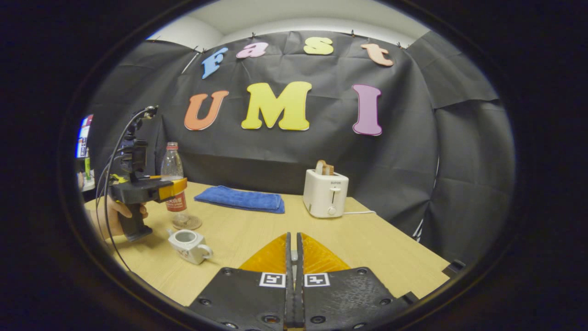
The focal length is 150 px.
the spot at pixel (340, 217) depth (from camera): 50.2cm
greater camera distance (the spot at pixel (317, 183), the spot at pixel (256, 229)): the spot at pixel (317, 183)
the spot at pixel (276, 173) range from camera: 72.3cm
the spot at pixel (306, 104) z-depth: 68.4cm
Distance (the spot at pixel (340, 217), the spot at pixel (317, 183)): 17.8cm
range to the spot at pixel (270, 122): 71.7cm
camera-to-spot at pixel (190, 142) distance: 74.5cm
